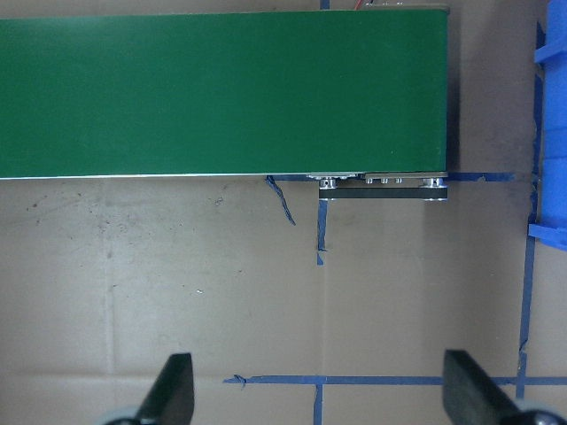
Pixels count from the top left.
1. From this vantage point, how far off is the spot at <407, 218>?
The distance from the camera to the spot at <407, 218> is 466 millimetres.
2. Depth check: is the spot at <172, 70> in front of the spot at <18, 328> from the camera's point of view?
yes
3. Who's farther from the camera here, the spot at <202, 53> or the spot at <521, 114>?
Comparing the spot at <521, 114> and the spot at <202, 53>, the more distant object is the spot at <521, 114>.
4. Between the spot at <18, 328> and the spot at <521, 114>, what's the distance?
In the real scene, the spot at <18, 328> and the spot at <521, 114> are separated by 631 millimetres, point to point.
